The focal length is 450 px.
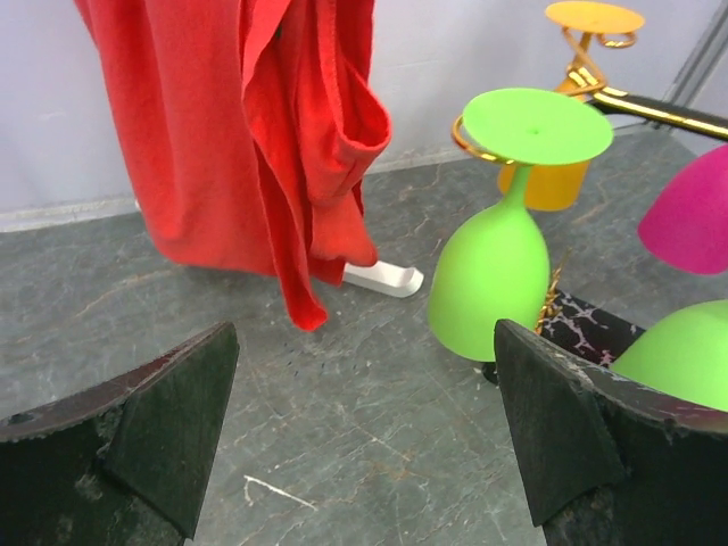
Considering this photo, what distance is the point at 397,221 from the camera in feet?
1.921

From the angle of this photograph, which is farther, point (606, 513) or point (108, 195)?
point (108, 195)

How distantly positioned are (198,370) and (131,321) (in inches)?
16.49

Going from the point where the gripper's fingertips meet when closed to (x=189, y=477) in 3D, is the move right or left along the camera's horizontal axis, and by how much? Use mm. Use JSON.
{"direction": "left", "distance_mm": 43}

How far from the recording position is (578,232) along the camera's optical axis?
587 millimetres

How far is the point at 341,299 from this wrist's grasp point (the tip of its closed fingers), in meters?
0.355

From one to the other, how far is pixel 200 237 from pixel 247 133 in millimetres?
132

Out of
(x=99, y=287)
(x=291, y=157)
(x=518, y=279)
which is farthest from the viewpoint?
(x=99, y=287)

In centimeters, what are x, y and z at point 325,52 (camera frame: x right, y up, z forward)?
(-2.2, 10.5, 21.1)

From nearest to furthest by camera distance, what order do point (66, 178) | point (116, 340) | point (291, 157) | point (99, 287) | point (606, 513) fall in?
1. point (606, 513)
2. point (291, 157)
3. point (116, 340)
4. point (99, 287)
5. point (66, 178)

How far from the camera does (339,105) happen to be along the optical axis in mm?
216

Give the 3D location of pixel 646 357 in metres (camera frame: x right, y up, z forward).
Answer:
(0.168, -0.052, 0.268)

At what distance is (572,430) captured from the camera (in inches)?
3.60

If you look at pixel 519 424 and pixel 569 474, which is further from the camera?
pixel 519 424

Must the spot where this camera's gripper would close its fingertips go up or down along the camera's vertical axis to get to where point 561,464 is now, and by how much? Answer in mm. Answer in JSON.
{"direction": "down", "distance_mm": 23}

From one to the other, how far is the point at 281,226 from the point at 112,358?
280mm

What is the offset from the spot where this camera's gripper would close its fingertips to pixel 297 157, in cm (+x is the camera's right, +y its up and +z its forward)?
(-4.0, 8.5, 10.7)

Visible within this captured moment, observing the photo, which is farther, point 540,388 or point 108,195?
point 108,195

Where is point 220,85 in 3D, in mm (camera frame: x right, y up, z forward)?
(-94, 117, 276)

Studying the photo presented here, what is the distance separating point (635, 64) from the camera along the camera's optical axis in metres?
0.679

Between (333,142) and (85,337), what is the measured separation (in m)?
0.384

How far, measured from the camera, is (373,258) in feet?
1.159

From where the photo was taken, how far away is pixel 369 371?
448mm

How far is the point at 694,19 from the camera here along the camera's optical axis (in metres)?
0.654

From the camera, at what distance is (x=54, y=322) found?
1.542ft

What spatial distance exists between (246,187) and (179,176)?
5.7 centimetres

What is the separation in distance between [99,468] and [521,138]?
21.5cm
